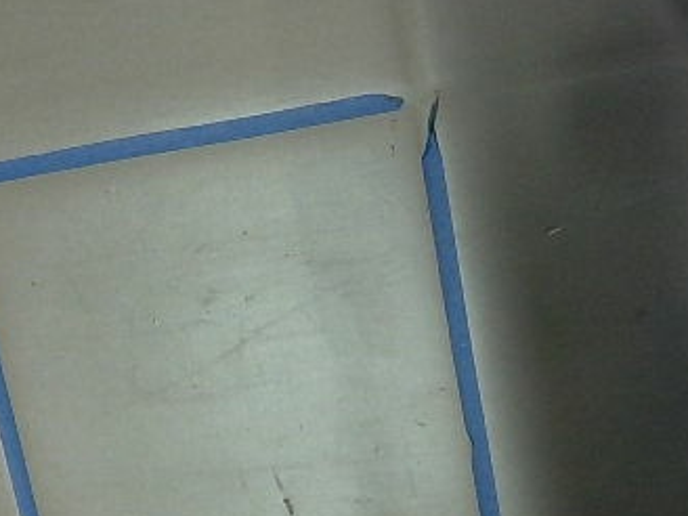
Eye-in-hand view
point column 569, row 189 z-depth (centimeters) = 45.7
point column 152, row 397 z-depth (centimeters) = 50.3
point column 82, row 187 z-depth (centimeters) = 48.8
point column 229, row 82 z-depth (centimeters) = 46.9
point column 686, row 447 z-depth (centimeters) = 47.1
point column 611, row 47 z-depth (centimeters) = 44.3
